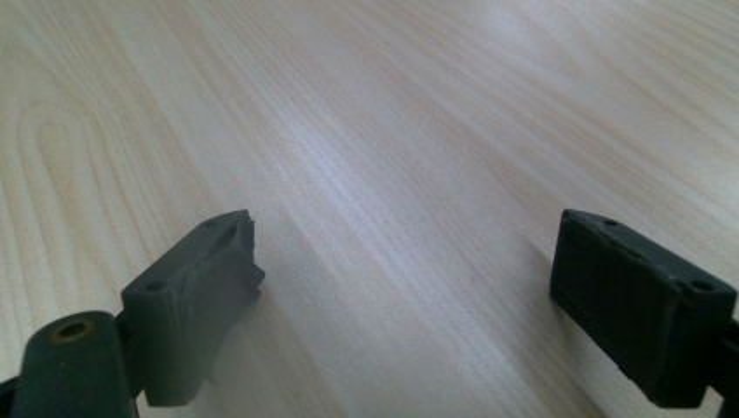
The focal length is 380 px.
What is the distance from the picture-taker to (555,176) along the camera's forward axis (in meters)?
0.12

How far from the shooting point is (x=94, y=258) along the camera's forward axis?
0.11m

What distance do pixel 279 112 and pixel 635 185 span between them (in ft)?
0.40

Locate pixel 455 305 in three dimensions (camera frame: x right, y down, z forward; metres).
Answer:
(0.024, 0.026, 0.103)

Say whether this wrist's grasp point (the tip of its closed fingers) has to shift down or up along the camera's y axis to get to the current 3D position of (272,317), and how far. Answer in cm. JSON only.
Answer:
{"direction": "down", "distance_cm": 2.3}

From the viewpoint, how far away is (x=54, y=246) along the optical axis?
111 mm

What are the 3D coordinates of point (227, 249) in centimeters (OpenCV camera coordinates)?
(-2.9, 0.8, 7.6)

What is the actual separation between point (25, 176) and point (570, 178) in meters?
0.18

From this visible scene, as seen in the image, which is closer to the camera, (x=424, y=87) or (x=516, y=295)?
(x=516, y=295)

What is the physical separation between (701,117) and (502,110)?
2.77 inches

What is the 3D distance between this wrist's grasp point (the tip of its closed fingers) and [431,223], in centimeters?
1.0

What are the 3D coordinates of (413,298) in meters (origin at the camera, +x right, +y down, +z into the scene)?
(0.012, 0.025, 0.104)

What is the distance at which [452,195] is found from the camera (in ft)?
0.39

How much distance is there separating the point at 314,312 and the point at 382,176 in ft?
0.16

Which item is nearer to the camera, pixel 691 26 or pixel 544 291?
pixel 544 291

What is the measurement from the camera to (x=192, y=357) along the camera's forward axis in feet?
0.22

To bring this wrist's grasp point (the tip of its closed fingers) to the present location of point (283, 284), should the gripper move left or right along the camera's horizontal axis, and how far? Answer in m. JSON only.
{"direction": "left", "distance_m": 0.033}

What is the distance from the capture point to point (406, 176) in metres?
0.12

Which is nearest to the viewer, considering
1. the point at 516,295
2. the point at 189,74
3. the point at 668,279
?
the point at 668,279

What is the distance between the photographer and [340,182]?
122mm

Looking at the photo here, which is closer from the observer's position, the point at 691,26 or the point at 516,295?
the point at 516,295

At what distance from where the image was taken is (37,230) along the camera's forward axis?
0.371ft

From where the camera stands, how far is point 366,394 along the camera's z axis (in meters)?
0.09

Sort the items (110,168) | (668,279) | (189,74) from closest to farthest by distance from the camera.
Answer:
(668,279) < (110,168) < (189,74)

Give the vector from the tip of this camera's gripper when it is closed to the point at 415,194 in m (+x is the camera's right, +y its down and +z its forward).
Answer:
(0.006, -0.011, 0.007)

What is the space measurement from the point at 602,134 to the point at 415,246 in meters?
0.08
